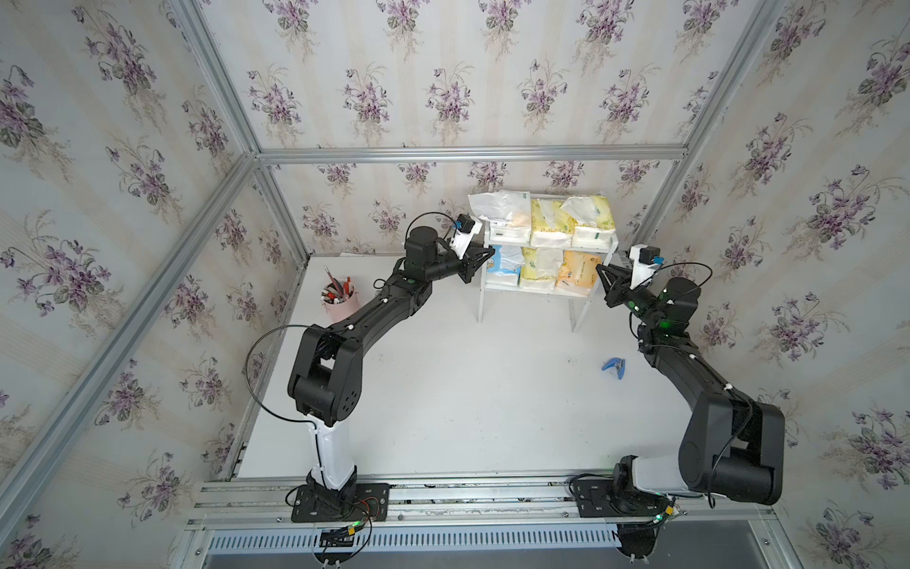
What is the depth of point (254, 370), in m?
0.970
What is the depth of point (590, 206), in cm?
80.6
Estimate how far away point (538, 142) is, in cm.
96.8
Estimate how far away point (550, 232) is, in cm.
75.0
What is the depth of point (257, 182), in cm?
98.8
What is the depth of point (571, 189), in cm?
108.6
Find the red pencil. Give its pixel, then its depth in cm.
(335, 280), 99.4 cm
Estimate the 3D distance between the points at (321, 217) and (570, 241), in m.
0.802
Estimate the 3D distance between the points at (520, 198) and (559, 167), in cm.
30.4
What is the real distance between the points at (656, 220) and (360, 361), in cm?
105.7
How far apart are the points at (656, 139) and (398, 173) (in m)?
0.733
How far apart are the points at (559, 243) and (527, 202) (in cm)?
12.6
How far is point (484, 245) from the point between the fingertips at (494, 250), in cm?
3.4
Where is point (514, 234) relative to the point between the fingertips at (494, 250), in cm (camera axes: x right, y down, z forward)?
3.8, -3.1, -5.7
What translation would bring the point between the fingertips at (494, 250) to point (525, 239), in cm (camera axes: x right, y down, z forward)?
6.5, -2.1, -4.7
